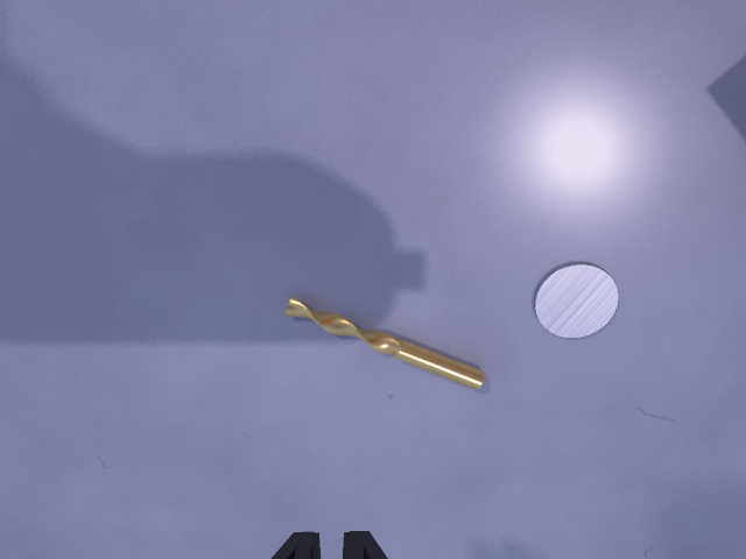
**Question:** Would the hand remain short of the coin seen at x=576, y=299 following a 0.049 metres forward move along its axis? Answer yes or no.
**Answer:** yes

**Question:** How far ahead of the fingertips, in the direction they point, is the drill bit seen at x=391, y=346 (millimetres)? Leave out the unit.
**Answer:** 77

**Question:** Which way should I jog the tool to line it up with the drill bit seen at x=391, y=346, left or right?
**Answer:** right

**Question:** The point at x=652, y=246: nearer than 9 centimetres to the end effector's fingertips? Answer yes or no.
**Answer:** no

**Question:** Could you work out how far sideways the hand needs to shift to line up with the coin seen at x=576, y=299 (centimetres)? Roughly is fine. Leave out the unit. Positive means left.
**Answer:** -7

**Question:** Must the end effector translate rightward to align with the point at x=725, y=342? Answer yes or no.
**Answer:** yes

